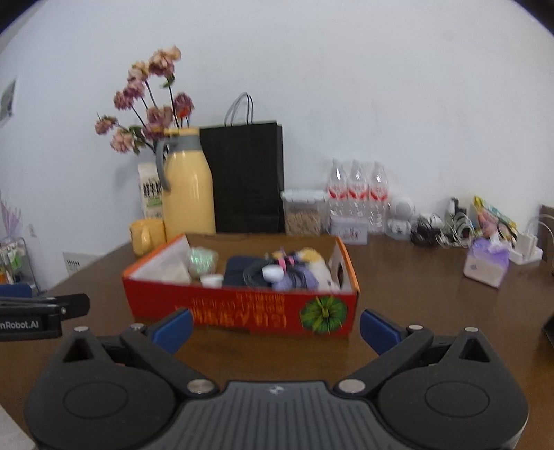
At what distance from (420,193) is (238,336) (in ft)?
2.36

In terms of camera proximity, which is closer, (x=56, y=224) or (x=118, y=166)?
(x=118, y=166)

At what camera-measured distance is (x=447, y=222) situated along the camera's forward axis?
2.253 ft

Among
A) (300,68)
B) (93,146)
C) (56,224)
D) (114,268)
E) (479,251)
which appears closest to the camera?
(479,251)

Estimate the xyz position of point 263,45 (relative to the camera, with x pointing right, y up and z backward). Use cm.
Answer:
(-4.6, 66.4, -64.3)

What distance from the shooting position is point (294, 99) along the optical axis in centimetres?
69.9

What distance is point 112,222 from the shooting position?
954 mm

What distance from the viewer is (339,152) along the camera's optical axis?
735mm

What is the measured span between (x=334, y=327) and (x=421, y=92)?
77.8 centimetres

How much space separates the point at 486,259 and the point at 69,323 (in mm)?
804

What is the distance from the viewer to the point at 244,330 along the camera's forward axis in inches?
13.28

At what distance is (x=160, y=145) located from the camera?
0.52 metres

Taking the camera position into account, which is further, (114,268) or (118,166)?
(118,166)

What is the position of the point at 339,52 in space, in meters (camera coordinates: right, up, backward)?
(0.194, 0.622, -0.617)

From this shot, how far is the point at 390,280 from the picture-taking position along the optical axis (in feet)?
1.54

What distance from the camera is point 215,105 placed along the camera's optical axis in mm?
738

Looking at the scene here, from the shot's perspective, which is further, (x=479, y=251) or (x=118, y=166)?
(x=118, y=166)

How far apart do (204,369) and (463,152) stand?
0.93m

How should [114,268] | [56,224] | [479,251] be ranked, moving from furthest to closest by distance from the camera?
[56,224]
[114,268]
[479,251]

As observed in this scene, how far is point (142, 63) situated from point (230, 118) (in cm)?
34.5

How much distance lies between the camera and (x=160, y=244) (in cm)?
62.6

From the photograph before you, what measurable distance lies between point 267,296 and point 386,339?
8.30 inches

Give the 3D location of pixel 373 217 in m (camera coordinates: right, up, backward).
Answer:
(0.286, 0.099, -0.734)
